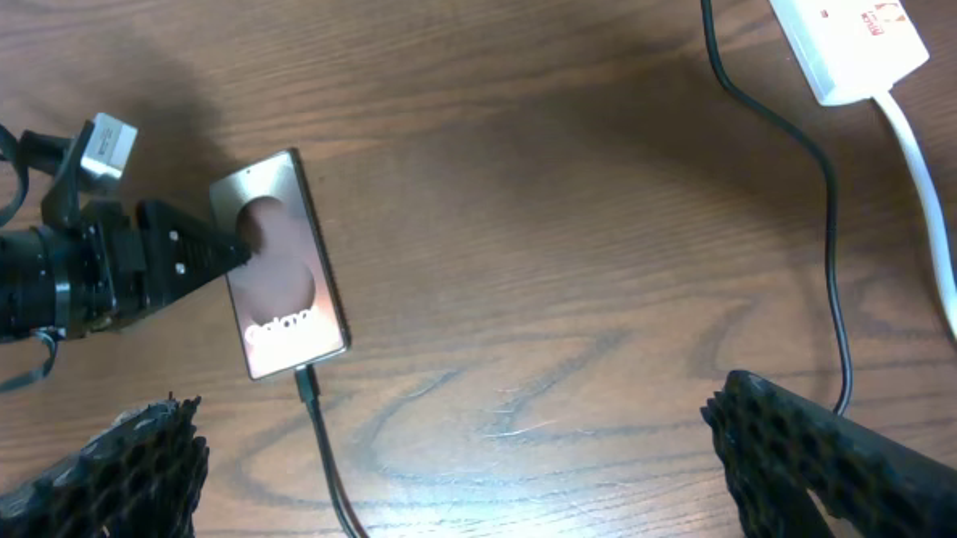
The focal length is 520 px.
### With only rightward moves allowed in the camera's view, which of the narrow white plastic power strip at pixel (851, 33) or the phone should be moved to close the gap between them?
A. the narrow white plastic power strip B. the phone
B

### If the robot turns its camera a little to the left, does the narrow white plastic power strip move toward the middle of the view?
A. no B. yes
A

### The phone would fall on which page of a book spread, right or left, if the image is printed mirrored?
A. right B. left
A

